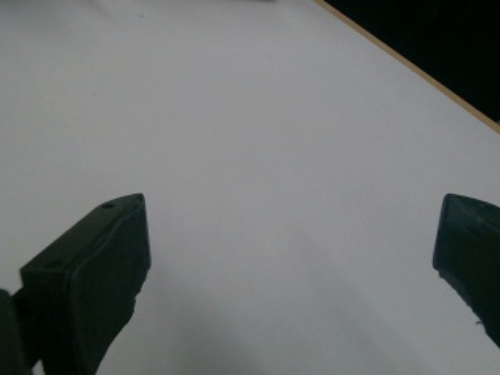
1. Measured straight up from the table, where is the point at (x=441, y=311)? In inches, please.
It's 0.0 inches up.
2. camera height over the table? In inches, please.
It's 5.2 inches up.
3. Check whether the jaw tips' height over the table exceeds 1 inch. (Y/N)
Y
